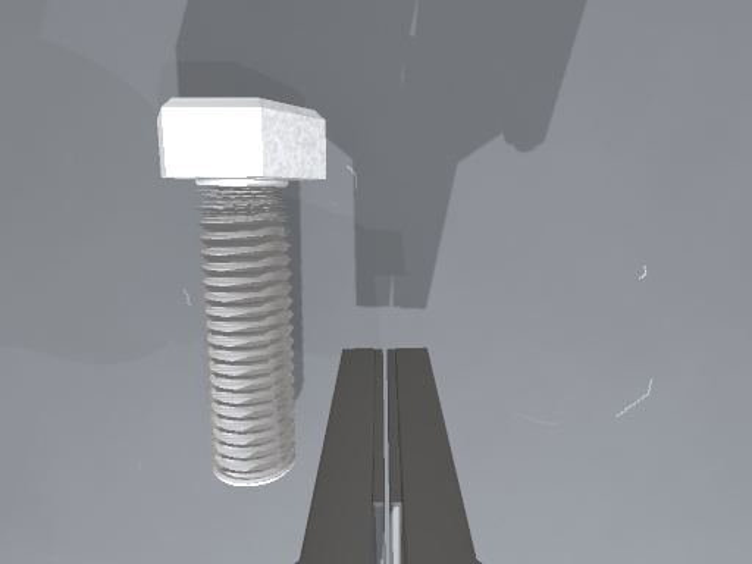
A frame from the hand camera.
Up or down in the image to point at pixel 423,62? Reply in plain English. Up, in the camera frame.
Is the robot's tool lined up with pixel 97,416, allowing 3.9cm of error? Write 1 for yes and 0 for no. 0
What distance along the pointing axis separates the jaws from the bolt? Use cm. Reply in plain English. I'd say 1.0cm.
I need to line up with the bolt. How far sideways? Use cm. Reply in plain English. Roughly 2.9cm left.
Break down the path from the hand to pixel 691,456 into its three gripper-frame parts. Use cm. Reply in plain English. The move is 8.1cm right, 3.2cm down and 1.4cm forward.
